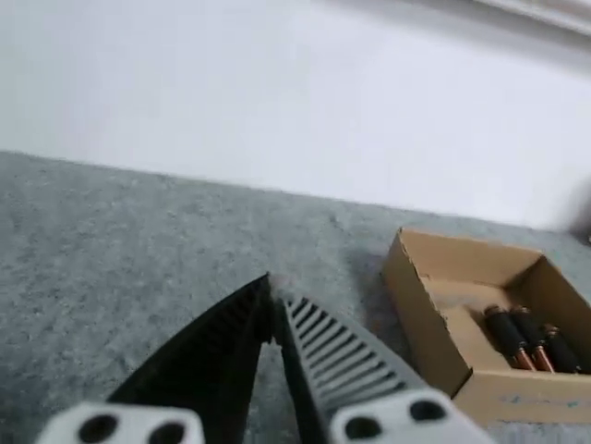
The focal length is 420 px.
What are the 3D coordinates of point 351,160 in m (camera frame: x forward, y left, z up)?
(0.479, -0.064, 0.070)

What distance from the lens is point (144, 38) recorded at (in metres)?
0.377

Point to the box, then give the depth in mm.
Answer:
(417, 294), 322 mm

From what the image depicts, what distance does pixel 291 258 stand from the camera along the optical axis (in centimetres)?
38.4

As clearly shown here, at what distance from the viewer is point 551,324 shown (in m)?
0.381

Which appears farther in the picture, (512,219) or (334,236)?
(512,219)

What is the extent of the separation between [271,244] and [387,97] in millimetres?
200

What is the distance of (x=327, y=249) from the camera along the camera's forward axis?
0.412 m

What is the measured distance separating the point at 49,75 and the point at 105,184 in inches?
4.28

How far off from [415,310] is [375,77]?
0.241 metres

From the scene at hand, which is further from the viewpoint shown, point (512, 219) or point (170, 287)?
point (512, 219)

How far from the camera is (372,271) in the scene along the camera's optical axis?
400 mm

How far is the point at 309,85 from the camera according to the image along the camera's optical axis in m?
0.424

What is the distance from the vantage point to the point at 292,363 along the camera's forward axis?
101 mm

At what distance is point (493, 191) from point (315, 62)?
290 millimetres

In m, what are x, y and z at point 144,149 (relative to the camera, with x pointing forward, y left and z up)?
(0.434, 0.157, 0.075)

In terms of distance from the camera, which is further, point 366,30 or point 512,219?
point 512,219

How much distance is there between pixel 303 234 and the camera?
0.423 meters
